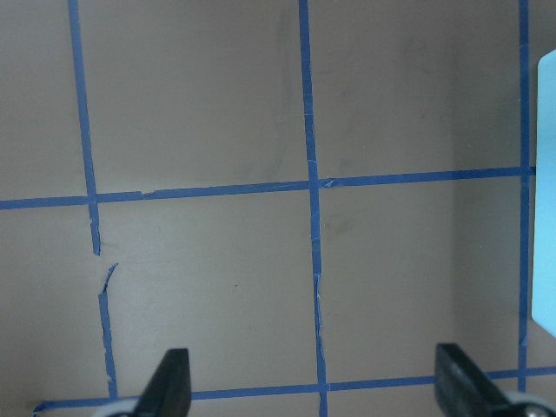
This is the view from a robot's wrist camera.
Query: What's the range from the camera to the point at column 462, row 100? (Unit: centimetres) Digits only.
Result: 43.8
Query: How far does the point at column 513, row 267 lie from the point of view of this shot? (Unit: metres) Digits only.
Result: 0.461
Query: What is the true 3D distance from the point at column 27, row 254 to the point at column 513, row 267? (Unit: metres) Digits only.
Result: 0.553
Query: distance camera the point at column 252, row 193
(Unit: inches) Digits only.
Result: 17.6
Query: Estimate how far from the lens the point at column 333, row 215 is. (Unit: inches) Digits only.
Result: 17.7
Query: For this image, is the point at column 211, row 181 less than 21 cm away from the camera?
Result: no
